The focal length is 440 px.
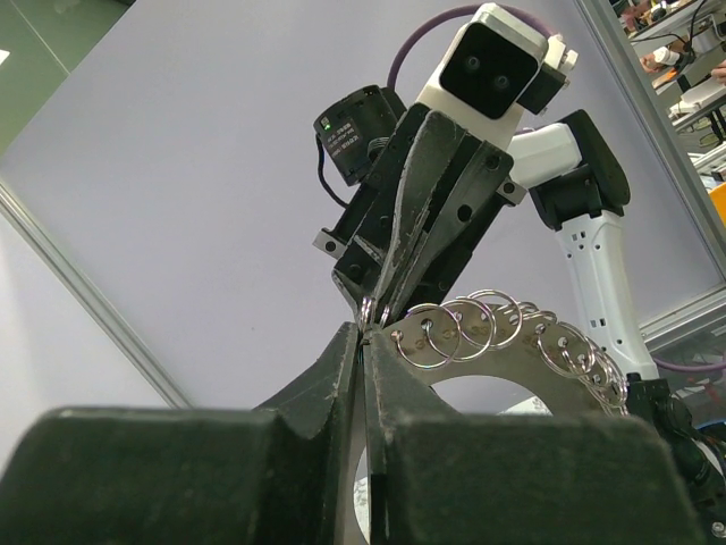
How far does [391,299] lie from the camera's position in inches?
6.92

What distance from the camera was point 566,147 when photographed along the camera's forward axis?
0.48 meters

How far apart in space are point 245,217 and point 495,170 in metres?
0.67

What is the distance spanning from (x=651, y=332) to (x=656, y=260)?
0.12 m

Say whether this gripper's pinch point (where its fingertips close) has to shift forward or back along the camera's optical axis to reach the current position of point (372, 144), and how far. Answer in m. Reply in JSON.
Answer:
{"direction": "forward", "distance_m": 0.151}

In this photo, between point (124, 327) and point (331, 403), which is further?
point (124, 327)

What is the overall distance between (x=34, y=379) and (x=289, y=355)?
1.439 ft

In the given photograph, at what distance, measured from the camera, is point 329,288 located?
0.84m

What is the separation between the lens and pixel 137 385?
908 mm

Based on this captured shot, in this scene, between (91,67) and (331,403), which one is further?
(91,67)

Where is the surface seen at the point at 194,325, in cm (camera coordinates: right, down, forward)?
(-35.3, 9.5, 90.6)

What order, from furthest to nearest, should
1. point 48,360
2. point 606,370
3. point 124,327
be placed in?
point 124,327
point 48,360
point 606,370

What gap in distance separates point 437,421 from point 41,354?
0.95 m

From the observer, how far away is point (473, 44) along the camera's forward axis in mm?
216

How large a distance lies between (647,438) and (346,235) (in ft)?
0.73

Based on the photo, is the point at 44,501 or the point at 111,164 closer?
the point at 44,501

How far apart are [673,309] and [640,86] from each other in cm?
37.4

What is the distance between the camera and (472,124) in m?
0.24

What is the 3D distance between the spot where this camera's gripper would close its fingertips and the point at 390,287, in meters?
0.04

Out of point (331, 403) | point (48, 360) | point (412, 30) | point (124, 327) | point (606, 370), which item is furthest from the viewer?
point (124, 327)

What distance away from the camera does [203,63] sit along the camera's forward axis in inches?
29.62

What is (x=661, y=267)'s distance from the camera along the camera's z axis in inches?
29.27

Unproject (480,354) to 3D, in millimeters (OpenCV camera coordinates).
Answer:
(40, 26, 153)

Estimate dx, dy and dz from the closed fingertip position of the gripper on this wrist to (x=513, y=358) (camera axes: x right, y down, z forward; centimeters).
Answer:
(5.6, 1.0, 0.8)

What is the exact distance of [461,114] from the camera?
0.24 m

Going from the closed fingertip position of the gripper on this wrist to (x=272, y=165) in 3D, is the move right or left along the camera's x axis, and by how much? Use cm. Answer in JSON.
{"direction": "left", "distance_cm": 16.3}

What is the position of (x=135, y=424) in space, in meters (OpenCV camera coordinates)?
(-0.018, 0.011, 0.034)
